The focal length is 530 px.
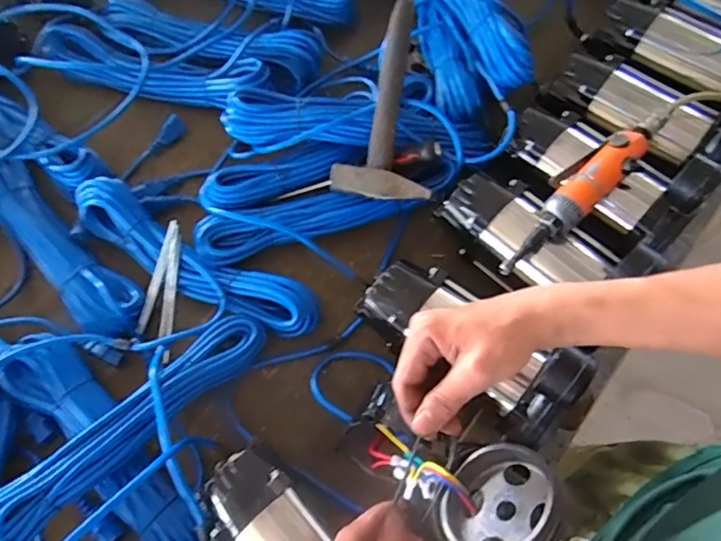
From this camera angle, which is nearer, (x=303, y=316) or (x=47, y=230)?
(x=303, y=316)

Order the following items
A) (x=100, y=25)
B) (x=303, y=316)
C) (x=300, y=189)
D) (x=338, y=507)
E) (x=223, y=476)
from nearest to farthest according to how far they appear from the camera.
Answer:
1. (x=223, y=476)
2. (x=338, y=507)
3. (x=303, y=316)
4. (x=300, y=189)
5. (x=100, y=25)

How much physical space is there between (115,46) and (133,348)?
479mm

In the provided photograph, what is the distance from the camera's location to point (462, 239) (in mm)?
644

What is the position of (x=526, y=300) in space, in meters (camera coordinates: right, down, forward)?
(0.119, 0.022, 0.377)

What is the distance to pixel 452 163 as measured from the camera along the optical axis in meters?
0.66

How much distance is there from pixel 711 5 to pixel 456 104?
1.279 feet

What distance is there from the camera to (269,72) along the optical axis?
29.42 inches

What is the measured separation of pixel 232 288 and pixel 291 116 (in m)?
0.23

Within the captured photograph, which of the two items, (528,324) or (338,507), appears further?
(338,507)

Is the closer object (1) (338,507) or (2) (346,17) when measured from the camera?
(1) (338,507)

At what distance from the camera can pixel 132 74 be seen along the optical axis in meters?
0.80

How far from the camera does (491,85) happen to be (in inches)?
27.27

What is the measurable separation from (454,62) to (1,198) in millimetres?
624

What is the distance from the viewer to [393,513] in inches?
13.65

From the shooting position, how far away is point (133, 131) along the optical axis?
80.6 centimetres

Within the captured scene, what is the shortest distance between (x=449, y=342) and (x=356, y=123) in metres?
0.40

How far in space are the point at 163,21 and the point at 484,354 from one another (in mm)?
744

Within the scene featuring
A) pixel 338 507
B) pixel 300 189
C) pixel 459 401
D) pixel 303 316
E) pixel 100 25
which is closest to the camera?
pixel 459 401

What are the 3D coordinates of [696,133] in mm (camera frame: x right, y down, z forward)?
(421, -171, 660)

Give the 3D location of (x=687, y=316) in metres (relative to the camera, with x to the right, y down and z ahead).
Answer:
(0.220, 0.031, 0.353)

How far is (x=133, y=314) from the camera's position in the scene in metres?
0.64

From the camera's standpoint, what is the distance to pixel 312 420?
2.004ft
